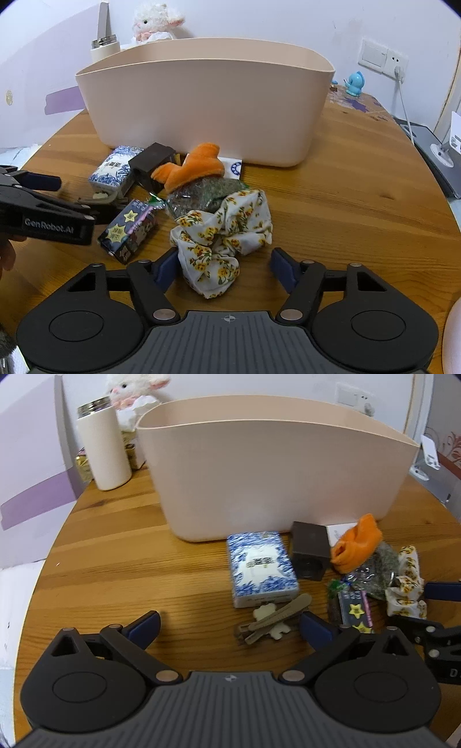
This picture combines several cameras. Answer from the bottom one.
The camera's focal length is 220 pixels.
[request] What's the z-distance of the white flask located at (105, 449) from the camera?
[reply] 250 millimeters.
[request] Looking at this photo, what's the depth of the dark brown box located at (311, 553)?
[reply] 158 millimeters.
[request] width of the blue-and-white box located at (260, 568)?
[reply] 48 millimeters.
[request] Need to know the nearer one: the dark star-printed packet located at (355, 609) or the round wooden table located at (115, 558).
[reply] The dark star-printed packet.
